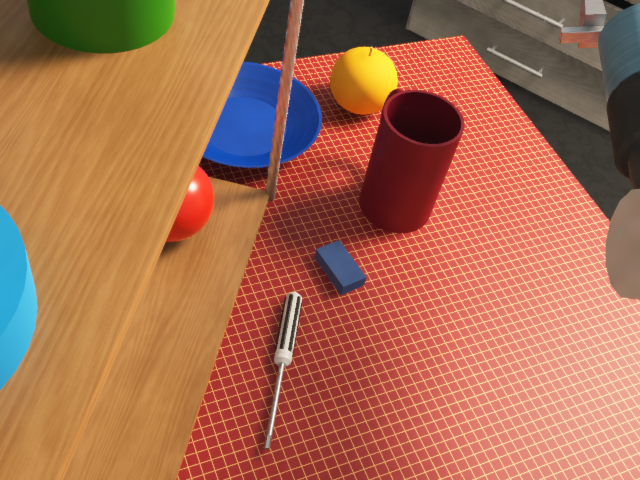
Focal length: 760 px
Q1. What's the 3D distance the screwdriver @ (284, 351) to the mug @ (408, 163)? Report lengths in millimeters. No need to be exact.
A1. 187

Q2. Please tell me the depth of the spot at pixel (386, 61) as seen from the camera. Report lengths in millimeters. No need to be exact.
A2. 766

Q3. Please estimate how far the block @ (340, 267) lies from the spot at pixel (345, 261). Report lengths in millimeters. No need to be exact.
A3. 8

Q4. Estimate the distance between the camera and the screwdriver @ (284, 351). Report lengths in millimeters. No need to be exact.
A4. 593

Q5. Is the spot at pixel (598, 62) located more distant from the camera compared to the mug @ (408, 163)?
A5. yes

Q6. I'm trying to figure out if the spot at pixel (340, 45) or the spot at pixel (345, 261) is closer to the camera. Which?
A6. spot at pixel (345, 261)

